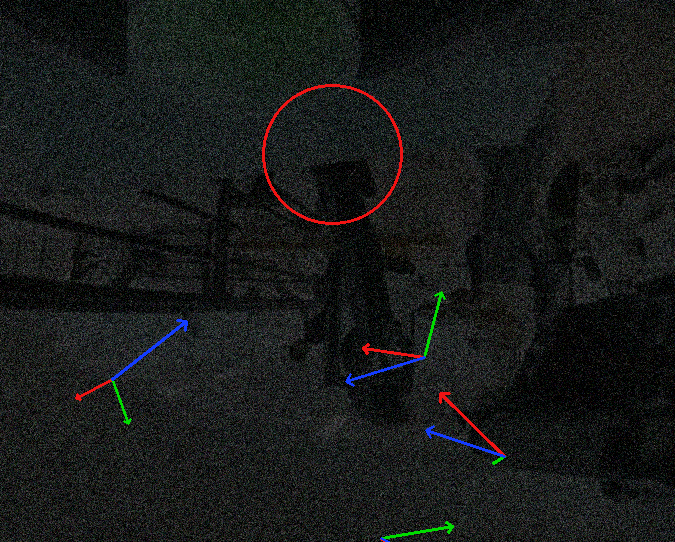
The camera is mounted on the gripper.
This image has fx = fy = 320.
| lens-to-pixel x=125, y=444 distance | 3.31 meters |
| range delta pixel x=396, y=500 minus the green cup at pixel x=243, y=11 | 2.54 meters |
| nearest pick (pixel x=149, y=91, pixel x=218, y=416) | Pixel x=149, y=91 |
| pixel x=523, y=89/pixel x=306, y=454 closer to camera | Pixel x=523, y=89 |
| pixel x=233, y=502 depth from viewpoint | 2.88 meters |
